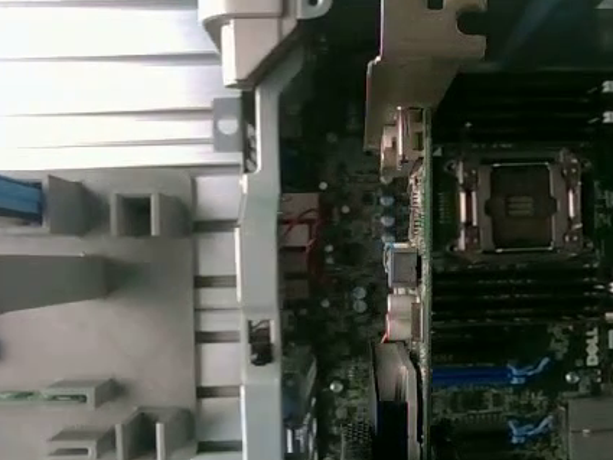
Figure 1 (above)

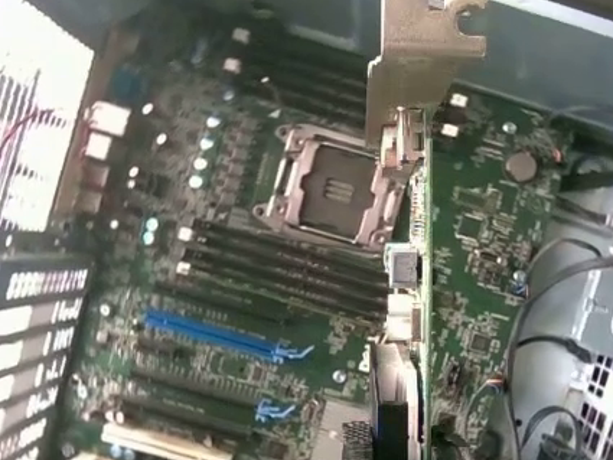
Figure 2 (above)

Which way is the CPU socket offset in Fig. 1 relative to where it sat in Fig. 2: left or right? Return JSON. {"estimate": "right"}
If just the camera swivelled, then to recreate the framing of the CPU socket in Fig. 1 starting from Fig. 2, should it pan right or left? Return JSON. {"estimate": "left"}
